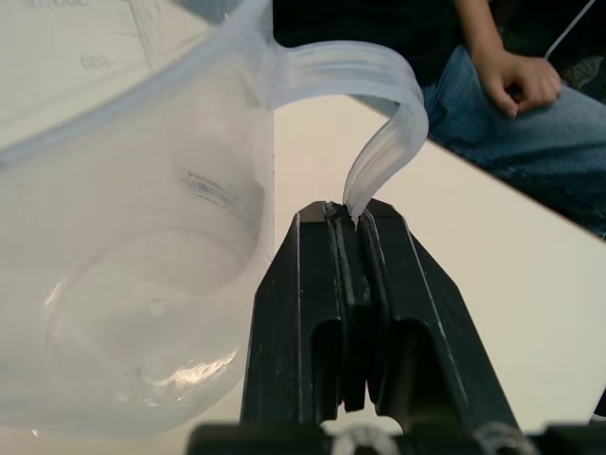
Q: Estimate the distance from the camera to the spot at pixel (x=565, y=95).
A: Looks like 21.1 inches.
Q: How far is the spot at pixel (x=357, y=77) away from the spot at pixel (x=568, y=172)?
A: Just about 24.1 inches.
Q: From where the camera stands, is the spot at pixel (x=357, y=77) or the spot at pixel (x=487, y=136) closer?
A: The spot at pixel (x=357, y=77) is in front.
Q: Say whether the spot at pixel (x=548, y=111) is located less than 39 inches from the camera that shot this. Reply YES or NO.
A: YES
Q: Need depth of the spot at pixel (x=568, y=172) from the camera.
A: Roughly 21.4 inches from the viewpoint.
Q: Am I right that the spot at pixel (x=499, y=77) is closer to the camera than the spot at pixel (x=351, y=49), or not? Reply YES or NO.
A: NO
Q: need distance the spot at pixel (x=351, y=49) to the spot at pixel (x=565, y=95)
A: They're about 24.4 inches apart.
